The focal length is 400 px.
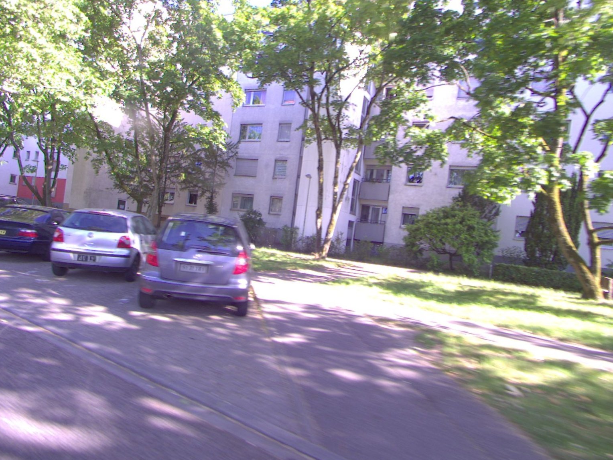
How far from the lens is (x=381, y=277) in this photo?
1421 cm

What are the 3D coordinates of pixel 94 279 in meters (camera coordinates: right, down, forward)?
(-4.54, 1.01, 8.52)

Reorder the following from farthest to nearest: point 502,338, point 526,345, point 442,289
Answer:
1. point 442,289
2. point 502,338
3. point 526,345

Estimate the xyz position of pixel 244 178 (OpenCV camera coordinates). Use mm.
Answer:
(-4978, -4021, 32311)

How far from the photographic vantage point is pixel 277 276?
11.7m

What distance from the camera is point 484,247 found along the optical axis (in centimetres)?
2042

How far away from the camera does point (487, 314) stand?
29.4 ft

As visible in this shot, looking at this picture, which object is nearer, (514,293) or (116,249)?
(116,249)

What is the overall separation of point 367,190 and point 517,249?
396 inches

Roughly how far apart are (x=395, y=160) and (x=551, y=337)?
303 inches

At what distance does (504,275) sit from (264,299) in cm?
1522

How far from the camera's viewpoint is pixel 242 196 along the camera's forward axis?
32.4 metres

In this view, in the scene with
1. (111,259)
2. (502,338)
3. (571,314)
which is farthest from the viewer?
(571,314)

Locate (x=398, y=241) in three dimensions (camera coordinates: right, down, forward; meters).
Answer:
(6.16, 0.74, 26.31)

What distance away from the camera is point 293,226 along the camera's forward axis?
1180 inches

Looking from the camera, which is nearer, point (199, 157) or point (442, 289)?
point (442, 289)

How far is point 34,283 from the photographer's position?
7274 mm

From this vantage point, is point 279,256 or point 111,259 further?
point 279,256

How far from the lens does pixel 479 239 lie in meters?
19.6

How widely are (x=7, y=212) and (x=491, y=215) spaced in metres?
22.3

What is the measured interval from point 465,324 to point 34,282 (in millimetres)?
8274

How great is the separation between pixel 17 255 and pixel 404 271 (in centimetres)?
1369

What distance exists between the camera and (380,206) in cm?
2800
